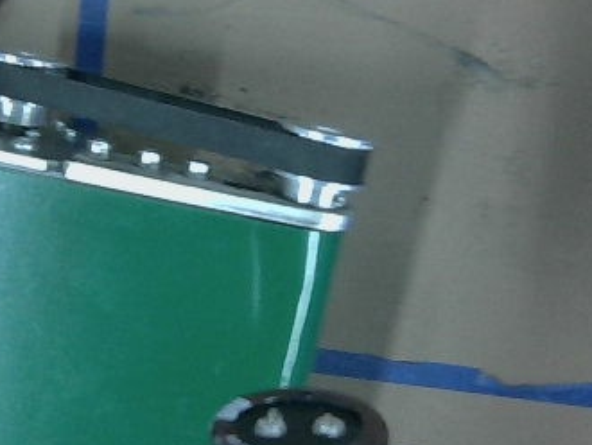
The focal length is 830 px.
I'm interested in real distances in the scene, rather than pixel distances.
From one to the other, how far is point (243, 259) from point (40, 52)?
0.112 meters

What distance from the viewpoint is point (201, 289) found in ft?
0.722

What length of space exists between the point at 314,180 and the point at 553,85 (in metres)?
0.102

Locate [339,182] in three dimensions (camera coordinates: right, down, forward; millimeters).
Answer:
(11, -10, 213)

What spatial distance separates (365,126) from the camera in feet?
0.903

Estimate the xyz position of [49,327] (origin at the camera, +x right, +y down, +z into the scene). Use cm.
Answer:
(-6.8, 2.9, 22.5)

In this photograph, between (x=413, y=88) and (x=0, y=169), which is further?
(x=413, y=88)

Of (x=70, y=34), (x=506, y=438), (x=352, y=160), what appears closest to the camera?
(x=352, y=160)

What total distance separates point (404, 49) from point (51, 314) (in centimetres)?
13.8

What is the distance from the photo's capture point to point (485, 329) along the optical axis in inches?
11.48

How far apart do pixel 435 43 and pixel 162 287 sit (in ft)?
0.395

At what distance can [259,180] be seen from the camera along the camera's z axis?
0.745 feet

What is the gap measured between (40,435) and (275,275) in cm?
8.2

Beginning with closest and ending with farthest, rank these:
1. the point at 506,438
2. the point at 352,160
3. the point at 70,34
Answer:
the point at 352,160 < the point at 70,34 < the point at 506,438

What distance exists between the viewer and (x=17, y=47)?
0.272 metres

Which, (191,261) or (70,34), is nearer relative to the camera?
(191,261)

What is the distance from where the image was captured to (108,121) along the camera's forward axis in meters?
0.230

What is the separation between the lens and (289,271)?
21.8cm

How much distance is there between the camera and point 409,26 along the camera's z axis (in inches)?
10.55

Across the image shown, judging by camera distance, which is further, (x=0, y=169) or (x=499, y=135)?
(x=499, y=135)

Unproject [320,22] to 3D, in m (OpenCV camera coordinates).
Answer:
(0.008, -0.065, 0.268)

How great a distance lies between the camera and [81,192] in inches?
8.50

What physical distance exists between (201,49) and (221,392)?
11.3 cm
